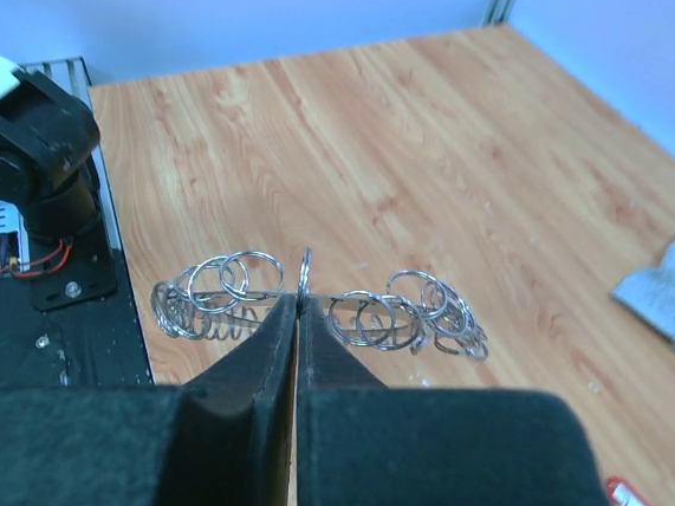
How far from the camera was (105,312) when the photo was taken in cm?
40.2

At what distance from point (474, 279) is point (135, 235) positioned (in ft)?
1.139

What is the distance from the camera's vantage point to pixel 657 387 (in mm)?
423

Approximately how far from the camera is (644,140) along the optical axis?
65.7 cm

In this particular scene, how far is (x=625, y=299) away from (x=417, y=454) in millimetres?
522

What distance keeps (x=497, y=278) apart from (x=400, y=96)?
1.033 ft

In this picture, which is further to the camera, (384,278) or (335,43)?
(335,43)

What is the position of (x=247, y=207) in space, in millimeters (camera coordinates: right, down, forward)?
(-98, -50, 497)

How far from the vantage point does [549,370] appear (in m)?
0.420

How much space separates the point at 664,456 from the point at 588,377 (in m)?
0.078

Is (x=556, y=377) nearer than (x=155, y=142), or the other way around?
(x=556, y=377)

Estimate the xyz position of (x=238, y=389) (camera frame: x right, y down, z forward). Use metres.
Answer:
(-0.017, 0.023, 0.077)

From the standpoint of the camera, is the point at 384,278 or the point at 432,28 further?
the point at 432,28

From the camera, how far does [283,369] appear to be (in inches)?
3.49

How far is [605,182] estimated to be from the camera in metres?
0.591

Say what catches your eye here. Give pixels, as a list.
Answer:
- keyring (413, 311)

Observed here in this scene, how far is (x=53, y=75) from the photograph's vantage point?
0.601 m

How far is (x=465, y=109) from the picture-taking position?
2.147 feet
